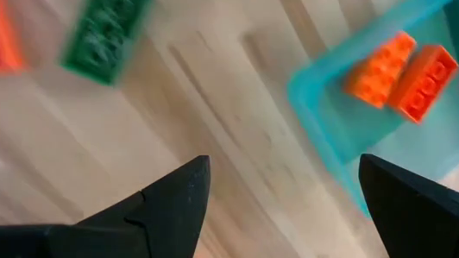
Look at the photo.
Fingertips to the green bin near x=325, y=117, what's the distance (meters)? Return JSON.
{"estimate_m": 0.151}
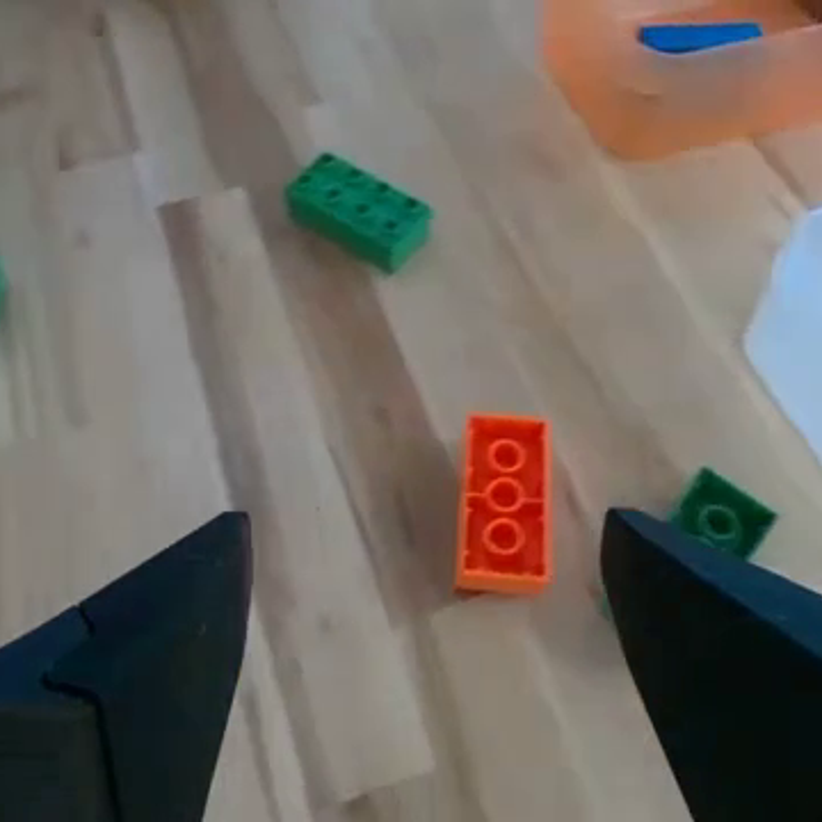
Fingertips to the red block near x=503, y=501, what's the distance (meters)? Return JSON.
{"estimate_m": 0.173}
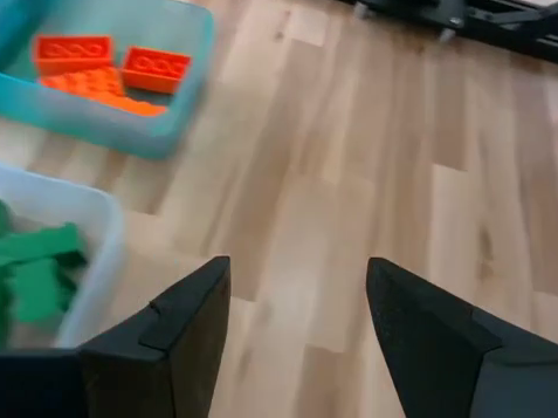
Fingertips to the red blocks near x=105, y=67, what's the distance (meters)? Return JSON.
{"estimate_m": 0.306}
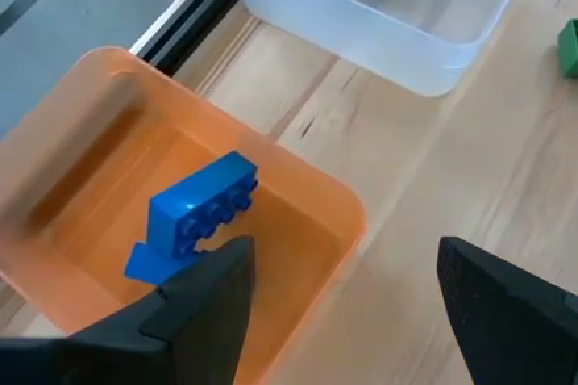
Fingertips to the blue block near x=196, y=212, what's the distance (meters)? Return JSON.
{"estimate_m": 0.126}
